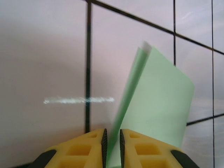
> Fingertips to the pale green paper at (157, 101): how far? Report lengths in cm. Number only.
5.9
